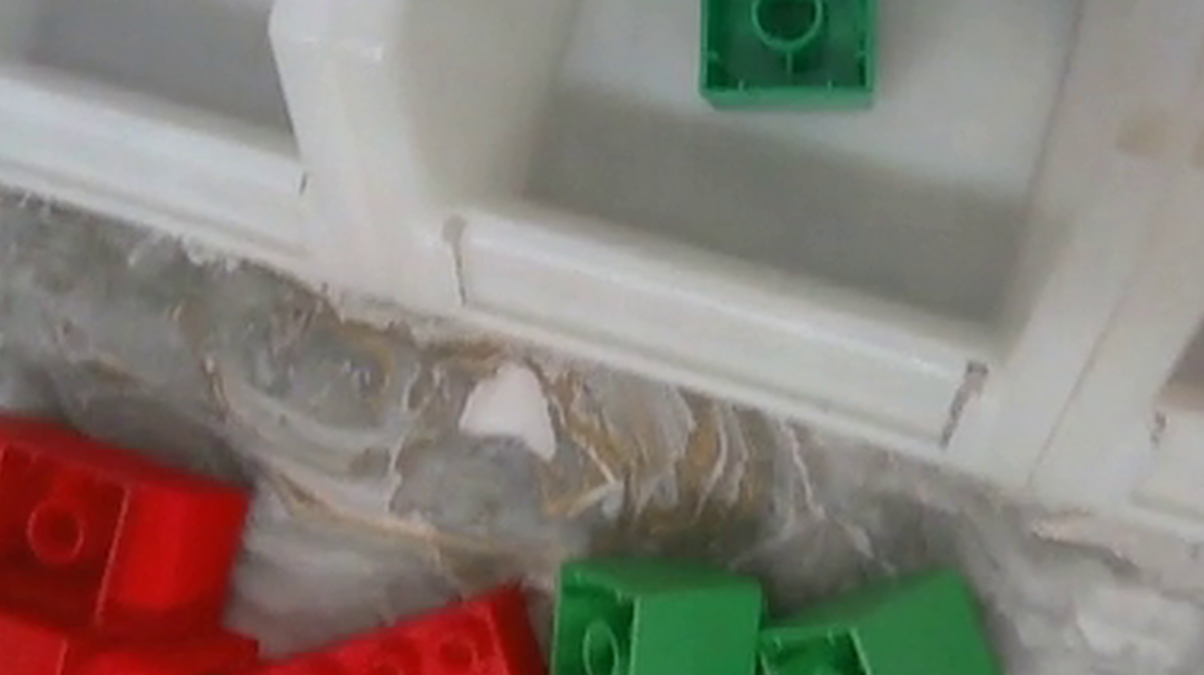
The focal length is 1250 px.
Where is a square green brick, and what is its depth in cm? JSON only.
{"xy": [654, 638], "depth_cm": 22.8}
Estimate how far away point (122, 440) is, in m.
0.277
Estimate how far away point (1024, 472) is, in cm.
21.2
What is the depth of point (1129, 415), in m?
0.191
